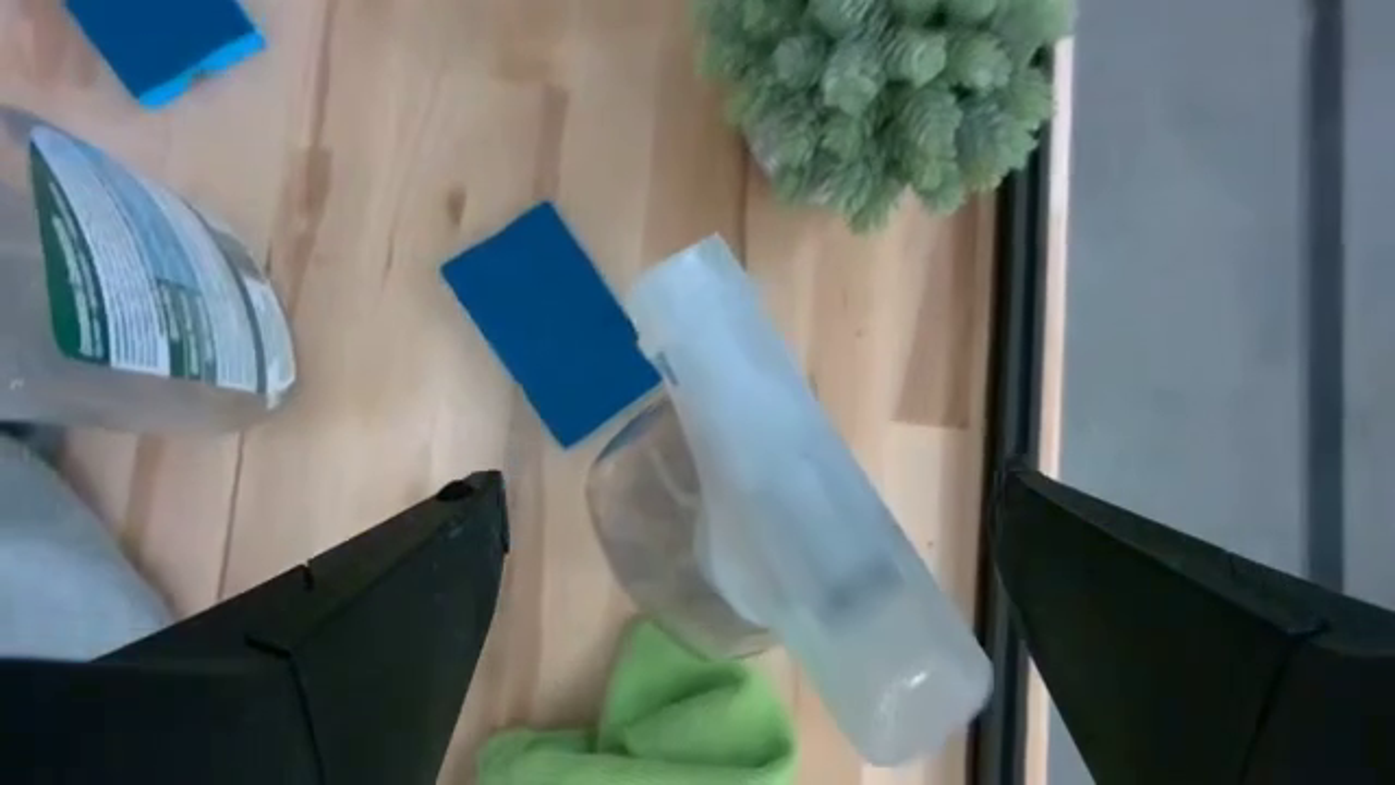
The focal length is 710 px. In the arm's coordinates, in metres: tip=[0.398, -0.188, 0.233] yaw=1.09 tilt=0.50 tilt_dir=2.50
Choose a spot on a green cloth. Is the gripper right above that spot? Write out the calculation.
Green cloth: at (694, 729)
Spot straight below the gripper: (672, 489)
Offset right in the image ~ 0.008 m
Offset up in the image ~ -0.100 m
Image right, in the arm's axes = (cos(yaw), sin(yaw)) = (cos(1.09), sin(1.09)) = (0.462, 0.887)
Image up, in the arm's axes = (-sin(yaw), cos(yaw)) = (-0.887, 0.462)
Move = offset right * image right + offset up * image up = 0.008 * (0.462, 0.887) + (-0.100) * (-0.887, 0.462) = (0.092, -0.039) m
Target = tip + move = (0.398, -0.188) + (0.092, -0.039) = (0.490, -0.227) m
Distance to move = sqrt(0.092**2 + (-0.039)**2) = 0.100 m
Lined up (within 0.02 m)? 0.100 >= 0.02, so no
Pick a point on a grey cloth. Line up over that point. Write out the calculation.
Grey cloth: at (79, 607)
Spot straight below the gripper: (672, 489)
Offset right in the image ~ -0.255 m
Offset up in the image ~ -0.050 m
Image right, in the arm's axes = (cos(yaw), sin(yaw)) = (cos(1.09), sin(1.09)) = (0.462, 0.887)
Image up, in the arm's axes = (-sin(yaw), cos(yaw)) = (-0.887, 0.462)
Move = offset right * image right + offset up * image up = -0.255 * (0.462, 0.887) + (-0.050) * (-0.887, 0.462) = (-0.073, -0.249) m
Target = tip + move = (0.398, -0.188) + (-0.073, -0.249) = (0.325, -0.437) m
Distance to move = sqrt((-0.073)**2 + (-0.249)**2) = 0.259 m
Lined up already (within 0.02 m)? 0.259 >= 0.02, so no
